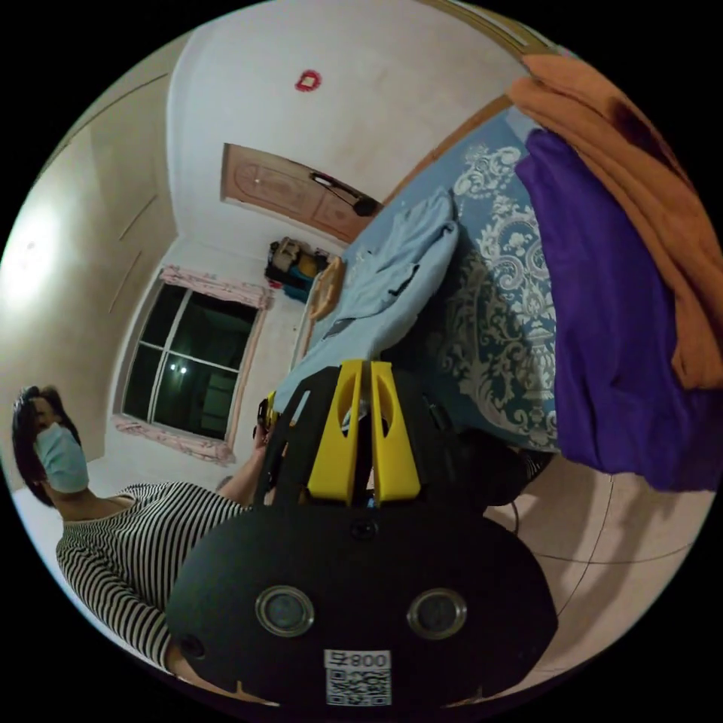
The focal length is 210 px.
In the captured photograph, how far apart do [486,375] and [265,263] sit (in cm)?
438.3

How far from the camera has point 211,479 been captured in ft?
8.956

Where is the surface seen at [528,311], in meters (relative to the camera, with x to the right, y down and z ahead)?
(0.280, -0.099, 0.288)

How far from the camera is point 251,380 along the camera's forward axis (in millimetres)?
3374

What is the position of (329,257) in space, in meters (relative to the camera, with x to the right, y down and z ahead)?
(-0.601, -1.947, 3.369)

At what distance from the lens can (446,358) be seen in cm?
43.3

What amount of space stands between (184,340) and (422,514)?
453.9 centimetres

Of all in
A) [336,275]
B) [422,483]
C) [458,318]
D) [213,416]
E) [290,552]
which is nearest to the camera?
[290,552]

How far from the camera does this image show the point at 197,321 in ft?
10.503

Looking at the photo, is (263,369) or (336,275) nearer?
(336,275)

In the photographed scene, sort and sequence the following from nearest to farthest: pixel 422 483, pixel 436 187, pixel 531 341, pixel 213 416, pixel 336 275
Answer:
pixel 422 483 < pixel 531 341 < pixel 436 187 < pixel 336 275 < pixel 213 416

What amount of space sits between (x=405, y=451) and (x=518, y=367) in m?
0.324

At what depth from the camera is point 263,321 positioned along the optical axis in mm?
3559

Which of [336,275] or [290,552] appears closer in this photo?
[290,552]

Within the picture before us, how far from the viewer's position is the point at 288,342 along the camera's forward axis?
3725mm

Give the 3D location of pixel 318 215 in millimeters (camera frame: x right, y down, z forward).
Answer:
(-689, -2365, 2696)

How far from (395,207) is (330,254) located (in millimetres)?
2921

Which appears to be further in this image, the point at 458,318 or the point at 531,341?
the point at 458,318

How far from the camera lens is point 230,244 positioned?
3152mm

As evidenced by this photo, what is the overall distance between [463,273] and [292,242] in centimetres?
356.7

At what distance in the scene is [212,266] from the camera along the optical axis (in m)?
3.147

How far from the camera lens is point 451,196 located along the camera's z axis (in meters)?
0.518

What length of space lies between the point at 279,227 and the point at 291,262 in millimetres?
666
